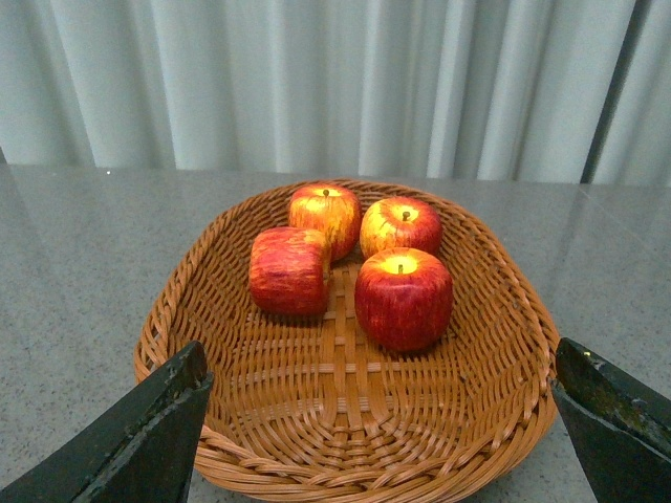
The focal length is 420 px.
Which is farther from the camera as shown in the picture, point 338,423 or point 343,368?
point 343,368

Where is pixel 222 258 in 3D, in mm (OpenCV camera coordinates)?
(-92, 1, 344)

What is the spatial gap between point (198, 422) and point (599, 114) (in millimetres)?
696

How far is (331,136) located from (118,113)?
1.112 feet

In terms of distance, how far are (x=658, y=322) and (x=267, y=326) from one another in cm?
32.9

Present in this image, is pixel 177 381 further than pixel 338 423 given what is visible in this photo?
No

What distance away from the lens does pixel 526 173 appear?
26.90 inches

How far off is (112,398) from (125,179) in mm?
463

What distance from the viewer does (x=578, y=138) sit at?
24.49 inches

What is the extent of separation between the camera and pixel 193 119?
2.119 ft

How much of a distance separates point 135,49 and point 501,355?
67.0 centimetres

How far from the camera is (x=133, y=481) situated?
0.07m

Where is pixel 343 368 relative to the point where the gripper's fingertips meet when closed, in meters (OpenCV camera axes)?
(-0.003, 0.055, 0.185)

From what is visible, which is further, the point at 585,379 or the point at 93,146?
the point at 93,146

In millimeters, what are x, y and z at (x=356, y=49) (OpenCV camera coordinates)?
(31, -299, 599)

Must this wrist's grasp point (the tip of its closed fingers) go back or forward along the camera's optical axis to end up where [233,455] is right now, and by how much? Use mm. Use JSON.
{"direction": "forward", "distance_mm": 69}

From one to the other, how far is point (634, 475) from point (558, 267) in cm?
39.6

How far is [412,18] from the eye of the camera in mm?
585

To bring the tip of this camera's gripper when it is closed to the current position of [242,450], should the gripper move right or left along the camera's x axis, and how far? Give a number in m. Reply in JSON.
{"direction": "left", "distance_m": 0.047}

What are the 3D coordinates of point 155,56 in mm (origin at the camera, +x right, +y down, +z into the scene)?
(-266, -299, 615)

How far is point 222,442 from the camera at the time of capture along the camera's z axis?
6.73 inches

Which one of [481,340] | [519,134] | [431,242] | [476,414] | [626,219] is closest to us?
[476,414]

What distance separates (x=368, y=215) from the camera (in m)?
0.36

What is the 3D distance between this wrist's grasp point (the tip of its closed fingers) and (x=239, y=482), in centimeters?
9.9

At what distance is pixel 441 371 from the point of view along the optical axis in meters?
0.28

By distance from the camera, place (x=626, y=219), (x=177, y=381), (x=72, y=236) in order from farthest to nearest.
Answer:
(x=626, y=219)
(x=72, y=236)
(x=177, y=381)

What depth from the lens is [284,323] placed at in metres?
0.33
